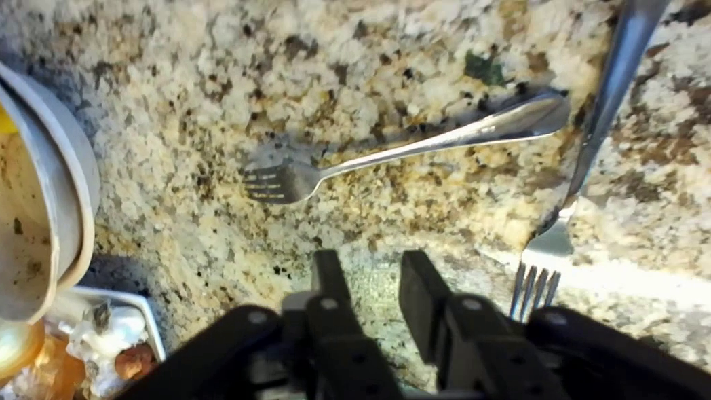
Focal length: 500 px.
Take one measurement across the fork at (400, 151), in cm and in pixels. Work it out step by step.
Physical size: about 20.1 cm
Endpoints: (247, 191), (569, 109)
Size in pixels = sqrt((569 - 247)^2 + (191 - 109)^2) = 332 px
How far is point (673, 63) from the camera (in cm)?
22.9
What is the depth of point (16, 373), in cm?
54.6
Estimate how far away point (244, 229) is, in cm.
37.9
